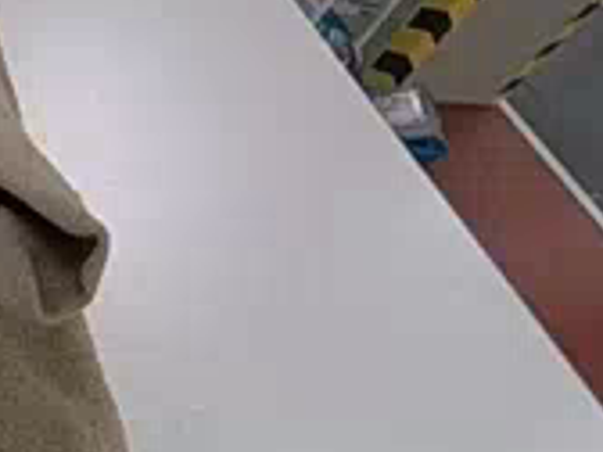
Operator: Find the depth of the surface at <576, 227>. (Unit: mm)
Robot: 3019 mm.
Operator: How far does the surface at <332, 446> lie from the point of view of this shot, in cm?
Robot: 39.4 cm.
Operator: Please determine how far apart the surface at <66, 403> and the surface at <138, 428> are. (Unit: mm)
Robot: 49 mm.
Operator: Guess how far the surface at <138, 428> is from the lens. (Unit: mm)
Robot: 333 mm.
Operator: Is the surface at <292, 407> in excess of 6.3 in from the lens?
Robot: Yep.
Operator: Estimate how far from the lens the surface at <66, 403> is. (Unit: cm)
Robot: 29.2 cm.
